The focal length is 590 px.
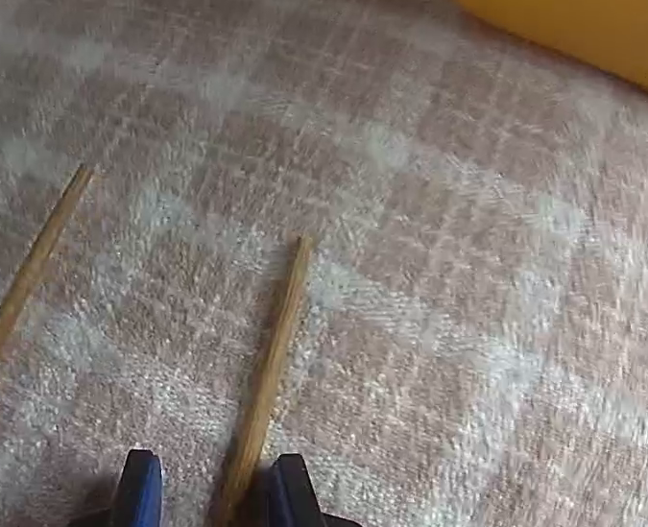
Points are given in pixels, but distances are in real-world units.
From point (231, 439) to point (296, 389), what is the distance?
18 millimetres

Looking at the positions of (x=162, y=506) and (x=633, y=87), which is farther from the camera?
(x=633, y=87)

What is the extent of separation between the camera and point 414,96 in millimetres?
154

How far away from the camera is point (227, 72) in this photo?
16.0 centimetres

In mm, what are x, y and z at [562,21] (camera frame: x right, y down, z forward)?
(68, -66, 145)

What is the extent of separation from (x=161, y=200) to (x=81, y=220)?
0.023 metres

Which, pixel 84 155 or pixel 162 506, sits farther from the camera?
pixel 84 155

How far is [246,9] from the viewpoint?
168 mm

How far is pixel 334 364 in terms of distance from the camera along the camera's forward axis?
13.1 cm

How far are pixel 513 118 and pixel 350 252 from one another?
0.059 meters

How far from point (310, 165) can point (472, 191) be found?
0.041 meters

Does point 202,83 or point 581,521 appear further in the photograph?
point 202,83

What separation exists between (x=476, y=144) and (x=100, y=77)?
0.109 m

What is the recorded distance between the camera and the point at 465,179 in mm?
145

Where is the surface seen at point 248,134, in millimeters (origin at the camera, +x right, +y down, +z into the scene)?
(-19, -34, 152)

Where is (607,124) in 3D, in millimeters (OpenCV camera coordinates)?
(80, -39, 149)

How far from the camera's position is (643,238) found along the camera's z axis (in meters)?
0.138

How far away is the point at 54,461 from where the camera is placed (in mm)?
126

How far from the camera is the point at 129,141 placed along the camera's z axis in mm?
154

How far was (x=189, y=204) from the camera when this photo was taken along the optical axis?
14.6 centimetres

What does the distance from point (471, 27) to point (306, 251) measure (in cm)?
8.6
